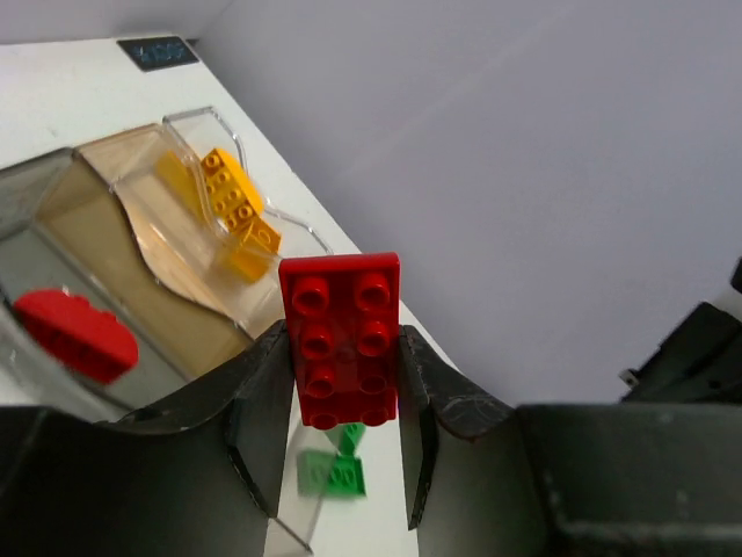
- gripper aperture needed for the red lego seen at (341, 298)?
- 2.9 centimetres.
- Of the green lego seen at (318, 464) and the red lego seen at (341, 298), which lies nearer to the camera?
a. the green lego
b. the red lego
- b
